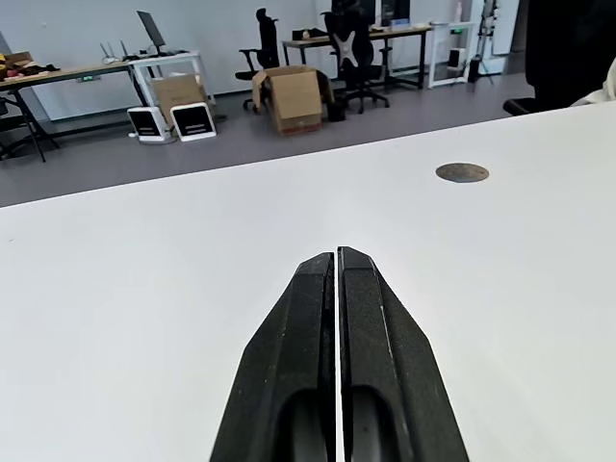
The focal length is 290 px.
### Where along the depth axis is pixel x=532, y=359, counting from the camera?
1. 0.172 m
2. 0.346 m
1. 0.172 m

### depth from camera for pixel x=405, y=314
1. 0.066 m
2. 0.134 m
1. 0.066 m

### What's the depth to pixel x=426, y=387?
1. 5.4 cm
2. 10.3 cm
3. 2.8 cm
1. 5.4 cm

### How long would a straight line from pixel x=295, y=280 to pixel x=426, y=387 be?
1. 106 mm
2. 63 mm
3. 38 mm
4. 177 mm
3. 38 mm

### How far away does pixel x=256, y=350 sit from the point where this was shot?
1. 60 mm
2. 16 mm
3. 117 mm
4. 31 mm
1. 60 mm

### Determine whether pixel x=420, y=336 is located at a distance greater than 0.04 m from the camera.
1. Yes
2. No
1. Yes

